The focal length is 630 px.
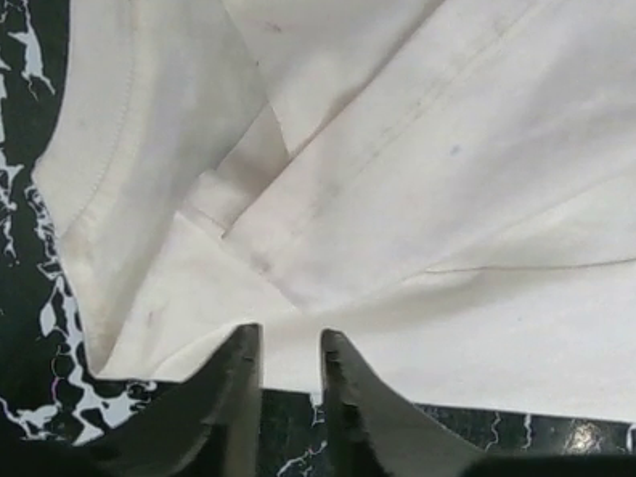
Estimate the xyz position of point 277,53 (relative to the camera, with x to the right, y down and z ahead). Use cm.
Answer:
(-1.3, -6.0, 20.5)

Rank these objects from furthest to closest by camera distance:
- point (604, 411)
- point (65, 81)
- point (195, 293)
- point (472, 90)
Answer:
point (604, 411) → point (195, 293) → point (65, 81) → point (472, 90)

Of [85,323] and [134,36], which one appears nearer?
[134,36]

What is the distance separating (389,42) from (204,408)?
14.6 centimetres

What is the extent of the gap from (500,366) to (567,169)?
0.309 ft

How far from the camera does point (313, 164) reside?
201 millimetres

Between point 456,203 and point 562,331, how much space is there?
0.274 feet

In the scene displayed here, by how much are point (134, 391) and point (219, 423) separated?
0.20 m

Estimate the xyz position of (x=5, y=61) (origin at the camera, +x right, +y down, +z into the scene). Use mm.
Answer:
(-105, -60, 209)

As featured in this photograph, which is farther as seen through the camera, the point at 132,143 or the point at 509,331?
the point at 509,331

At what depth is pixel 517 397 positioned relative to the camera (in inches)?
10.20

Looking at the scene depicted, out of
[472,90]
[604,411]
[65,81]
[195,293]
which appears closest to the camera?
[472,90]

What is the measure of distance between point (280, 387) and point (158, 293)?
0.14 metres

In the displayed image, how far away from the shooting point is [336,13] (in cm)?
20.0

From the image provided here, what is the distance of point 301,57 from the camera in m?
0.20

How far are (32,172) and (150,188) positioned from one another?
43 millimetres

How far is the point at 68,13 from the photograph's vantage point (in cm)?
20.2

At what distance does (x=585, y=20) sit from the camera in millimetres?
182

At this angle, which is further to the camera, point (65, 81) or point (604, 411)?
point (604, 411)

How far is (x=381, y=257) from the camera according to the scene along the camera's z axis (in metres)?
0.21

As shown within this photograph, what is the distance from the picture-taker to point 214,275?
0.747ft

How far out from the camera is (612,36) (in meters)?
0.18

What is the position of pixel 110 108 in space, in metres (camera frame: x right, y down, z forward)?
(-0.072, -0.045, 0.215)
